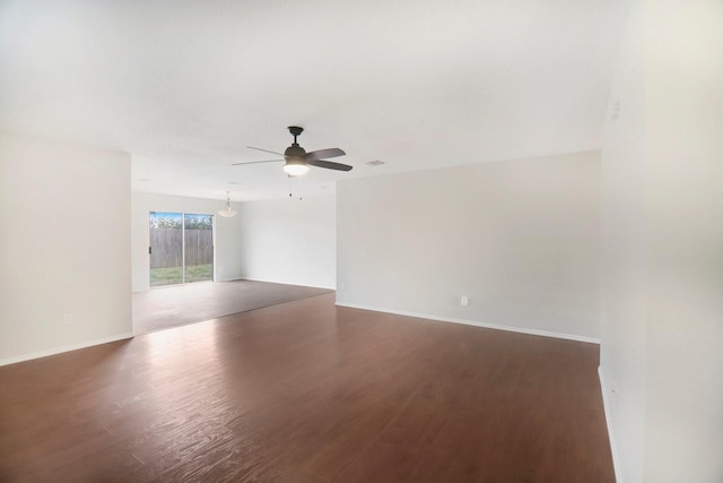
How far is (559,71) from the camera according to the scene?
2.20 metres

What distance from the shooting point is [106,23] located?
170 centimetres

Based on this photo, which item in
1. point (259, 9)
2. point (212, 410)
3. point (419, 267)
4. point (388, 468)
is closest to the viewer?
point (259, 9)

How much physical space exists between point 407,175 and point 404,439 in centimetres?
428

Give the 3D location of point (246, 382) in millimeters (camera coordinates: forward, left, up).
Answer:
(3049, 1118, -1377)

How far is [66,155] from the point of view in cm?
385

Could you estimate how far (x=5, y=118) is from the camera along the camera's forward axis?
9.93 feet

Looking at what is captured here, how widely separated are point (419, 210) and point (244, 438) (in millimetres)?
4203

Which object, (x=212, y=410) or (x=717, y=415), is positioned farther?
(x=212, y=410)

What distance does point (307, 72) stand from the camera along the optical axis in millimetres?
2223

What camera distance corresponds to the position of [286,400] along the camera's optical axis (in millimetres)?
2711

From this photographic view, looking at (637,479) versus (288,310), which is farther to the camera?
(288,310)

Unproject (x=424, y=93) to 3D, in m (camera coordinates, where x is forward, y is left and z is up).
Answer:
(2.52, -0.50, 1.19)

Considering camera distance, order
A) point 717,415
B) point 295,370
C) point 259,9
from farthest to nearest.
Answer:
point 295,370
point 259,9
point 717,415

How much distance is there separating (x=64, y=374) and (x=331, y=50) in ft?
13.1

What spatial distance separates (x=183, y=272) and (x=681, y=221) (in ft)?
33.7

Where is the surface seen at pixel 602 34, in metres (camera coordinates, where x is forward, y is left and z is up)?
(1.78, -1.37, 1.18)

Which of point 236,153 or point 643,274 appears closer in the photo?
point 643,274

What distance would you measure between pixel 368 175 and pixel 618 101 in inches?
167

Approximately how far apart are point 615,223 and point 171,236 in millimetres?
9819

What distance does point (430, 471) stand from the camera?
1891 mm

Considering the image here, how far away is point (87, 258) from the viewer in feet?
13.2

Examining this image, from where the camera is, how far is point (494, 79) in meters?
2.30
